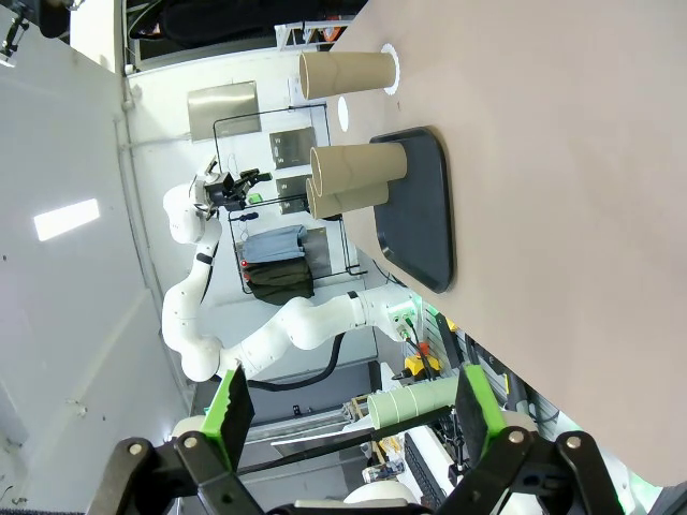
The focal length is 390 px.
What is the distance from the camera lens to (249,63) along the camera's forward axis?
369.5 cm

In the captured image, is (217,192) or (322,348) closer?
(217,192)

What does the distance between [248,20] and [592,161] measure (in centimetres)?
228.7

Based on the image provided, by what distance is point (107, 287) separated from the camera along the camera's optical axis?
2.945 m

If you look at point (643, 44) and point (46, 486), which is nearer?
point (643, 44)

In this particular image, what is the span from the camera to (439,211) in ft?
1.836

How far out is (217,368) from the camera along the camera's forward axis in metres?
1.115

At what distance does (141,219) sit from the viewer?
3732 millimetres

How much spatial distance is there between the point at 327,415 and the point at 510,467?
5483 mm

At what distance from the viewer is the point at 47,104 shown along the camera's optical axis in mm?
1901

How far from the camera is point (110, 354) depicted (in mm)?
2822

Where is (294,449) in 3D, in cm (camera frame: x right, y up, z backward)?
(-12.2, -40.9, -80.8)

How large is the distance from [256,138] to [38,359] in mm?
3068

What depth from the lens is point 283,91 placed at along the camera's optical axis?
3891 mm

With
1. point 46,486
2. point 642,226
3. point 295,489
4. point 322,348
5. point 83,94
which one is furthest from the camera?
point 322,348

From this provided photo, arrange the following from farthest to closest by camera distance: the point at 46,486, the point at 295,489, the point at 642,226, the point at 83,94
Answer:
the point at 295,489 → the point at 83,94 → the point at 46,486 → the point at 642,226

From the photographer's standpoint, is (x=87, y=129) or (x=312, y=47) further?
(x=312, y=47)

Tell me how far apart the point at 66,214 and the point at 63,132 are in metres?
0.610

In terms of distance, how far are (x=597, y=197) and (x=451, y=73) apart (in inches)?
10.62

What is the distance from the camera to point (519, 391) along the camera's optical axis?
2.054 feet

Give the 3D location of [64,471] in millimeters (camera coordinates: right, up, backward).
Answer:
(-1793, -1289, -1739)

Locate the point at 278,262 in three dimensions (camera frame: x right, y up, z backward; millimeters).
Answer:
(-777, 59, -4271)

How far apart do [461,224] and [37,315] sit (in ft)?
8.080
